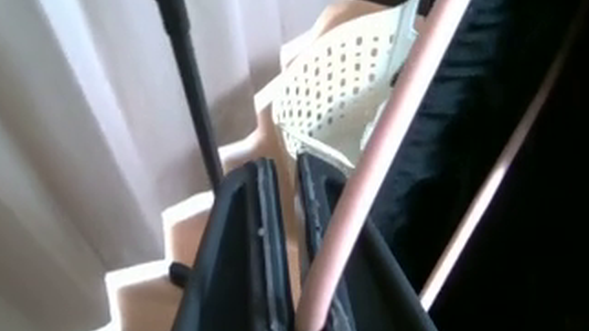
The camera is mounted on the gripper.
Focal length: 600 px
**The spot at pixel (x=81, y=15) is how far from the spot at pixel (x=114, y=136)? In m, please. Reply in plain English.**
The distance of the spot at pixel (x=114, y=136) from the spot at pixel (x=81, y=15) is about 0.232 m.

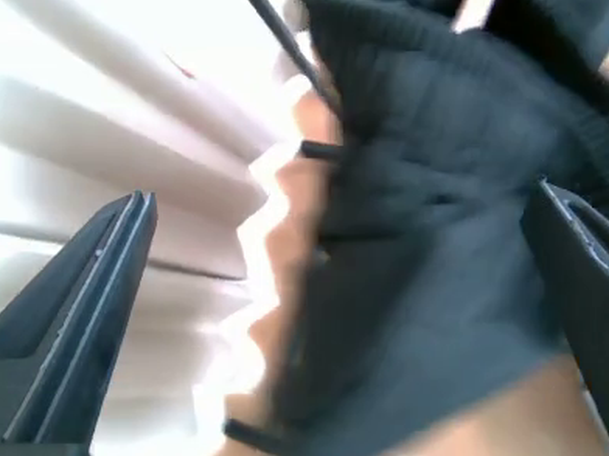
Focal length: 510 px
**The spot at pixel (x=229, y=17) is how far from the spot at pixel (x=190, y=129)? In m, please. Reply in plain English.**
The distance of the spot at pixel (x=190, y=129) from the spot at pixel (x=229, y=17) is about 0.235 m.

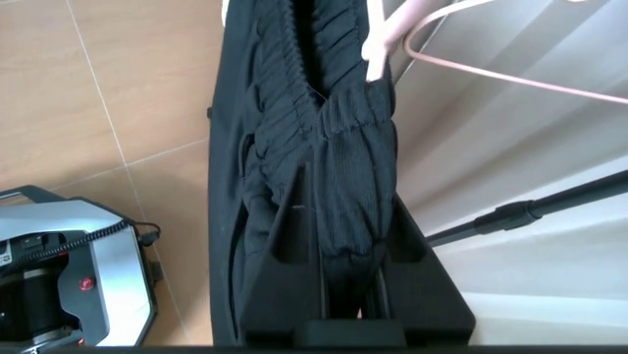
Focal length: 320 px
**The spot at pixel (x=531, y=322) is how far from the spot at pixel (x=129, y=306)? In m, please. Reply in plain English.**
The distance of the spot at pixel (x=129, y=306) from the spot at pixel (x=531, y=322) is about 1.071 m.

